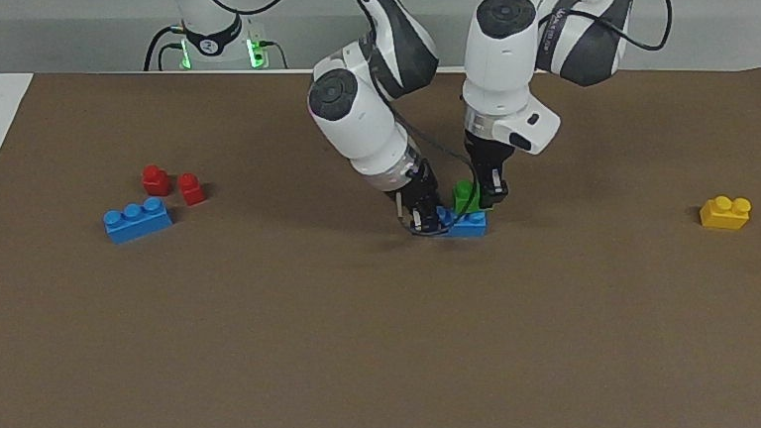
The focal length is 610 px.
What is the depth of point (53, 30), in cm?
189.3
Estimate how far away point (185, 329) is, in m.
0.917
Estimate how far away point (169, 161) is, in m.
1.097
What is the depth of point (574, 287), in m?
0.968
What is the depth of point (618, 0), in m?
0.742
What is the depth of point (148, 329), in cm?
91.4
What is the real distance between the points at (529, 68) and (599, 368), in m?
0.458
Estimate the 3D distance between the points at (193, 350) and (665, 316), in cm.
71.6
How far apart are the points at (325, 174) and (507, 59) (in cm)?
47.9
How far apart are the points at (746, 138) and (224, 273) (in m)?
0.982
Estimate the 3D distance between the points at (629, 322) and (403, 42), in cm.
54.5
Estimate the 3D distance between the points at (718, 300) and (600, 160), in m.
0.309
